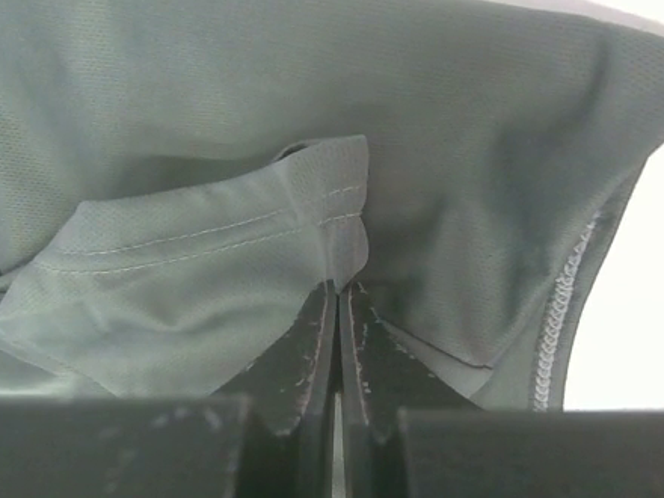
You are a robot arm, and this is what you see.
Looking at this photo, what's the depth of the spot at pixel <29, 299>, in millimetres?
Around 196 millimetres.

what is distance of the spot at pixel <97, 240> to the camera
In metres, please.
Around 0.184 metres.

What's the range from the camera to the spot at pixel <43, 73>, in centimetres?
Around 17.8 centimetres.

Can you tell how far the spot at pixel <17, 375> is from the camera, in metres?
Around 0.222 metres.

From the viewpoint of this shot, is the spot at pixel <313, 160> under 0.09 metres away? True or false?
False.

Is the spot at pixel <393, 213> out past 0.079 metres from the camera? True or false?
True.

